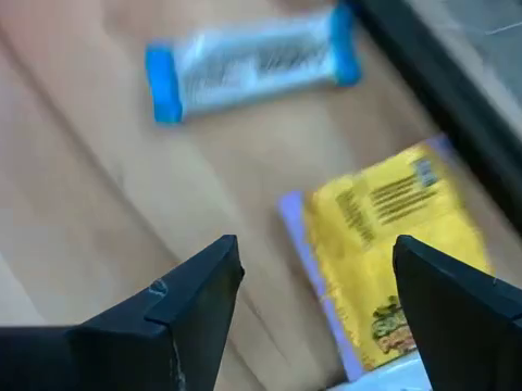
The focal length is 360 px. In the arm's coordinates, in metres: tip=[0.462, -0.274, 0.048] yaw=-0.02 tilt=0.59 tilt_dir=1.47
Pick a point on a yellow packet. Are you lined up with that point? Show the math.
Yellow packet: at (365, 261)
Where the gripper would land: (311, 258)
Offset right in the image ~ 0.022 m
Offset up in the image ~ -0.002 m
Image right, in the arm's axes = (cos(yaw), sin(yaw)) = (cos(-0.02), sin(-0.02)) = (1.000, -0.020)
Image up, in the arm's axes = (-sin(yaw), cos(yaw)) = (0.020, 1.000)
Move = offset right * image right + offset up * image up = 0.022 * (1.000, -0.020) + (-0.002) * (0.020, 1.000) = (0.022, -0.002) m
Target = tip + move = (0.462, -0.274) + (0.022, -0.002) = (0.484, -0.276) m
Distance to move = sqrt(0.022**2 + (-0.002)**2) = 0.022 m
Lined up (within 0.02 m)? 0.022 >= 0.02, so no
